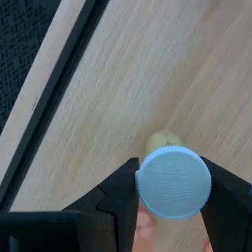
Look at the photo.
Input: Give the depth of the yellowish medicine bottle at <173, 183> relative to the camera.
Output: Around 7.5 cm.
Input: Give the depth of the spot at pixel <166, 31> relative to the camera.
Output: Around 12.9 cm.
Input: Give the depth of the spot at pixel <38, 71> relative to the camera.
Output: Around 17.3 cm.
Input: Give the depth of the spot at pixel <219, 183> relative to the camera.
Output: Around 7.4 cm.
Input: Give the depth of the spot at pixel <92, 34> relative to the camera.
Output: Around 13.5 cm.
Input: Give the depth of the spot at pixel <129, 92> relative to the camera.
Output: Around 13.6 cm.
